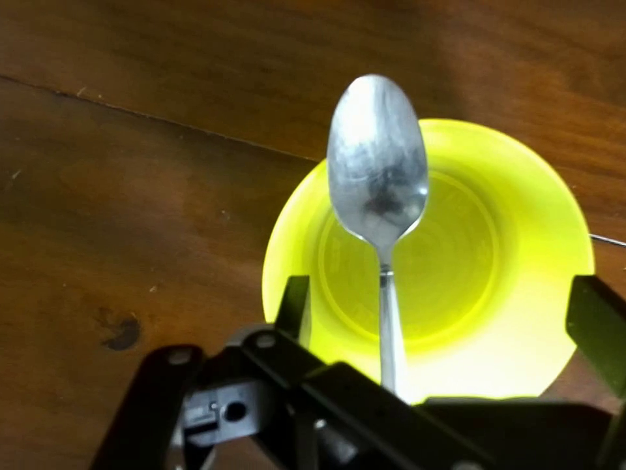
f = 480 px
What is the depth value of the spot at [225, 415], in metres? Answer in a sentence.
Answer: The spot at [225, 415] sits 0.115 metres from the camera.
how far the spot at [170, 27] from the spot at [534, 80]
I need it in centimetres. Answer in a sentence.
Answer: Taking depth into account, the spot at [170, 27] and the spot at [534, 80] are 15.4 centimetres apart.
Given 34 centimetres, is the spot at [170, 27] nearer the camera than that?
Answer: Yes
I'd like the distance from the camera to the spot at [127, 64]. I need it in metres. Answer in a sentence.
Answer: In camera coordinates, the spot at [127, 64] has a depth of 0.203 metres.
